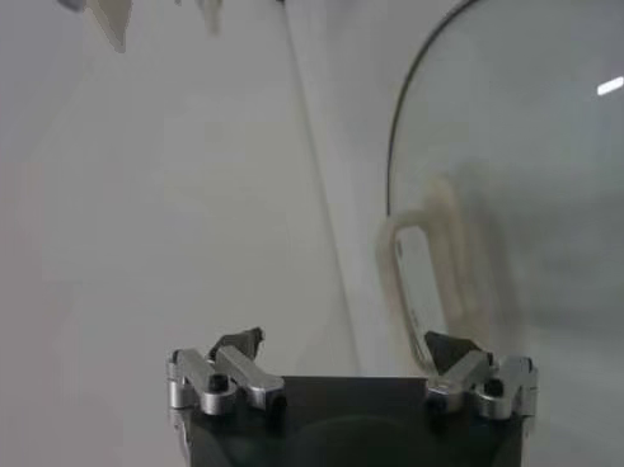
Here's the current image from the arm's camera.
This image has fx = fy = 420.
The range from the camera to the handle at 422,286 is 354mm.
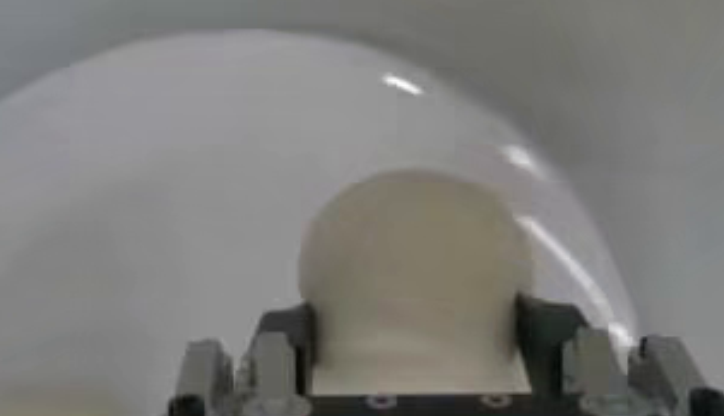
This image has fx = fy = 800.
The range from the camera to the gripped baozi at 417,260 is 233mm.
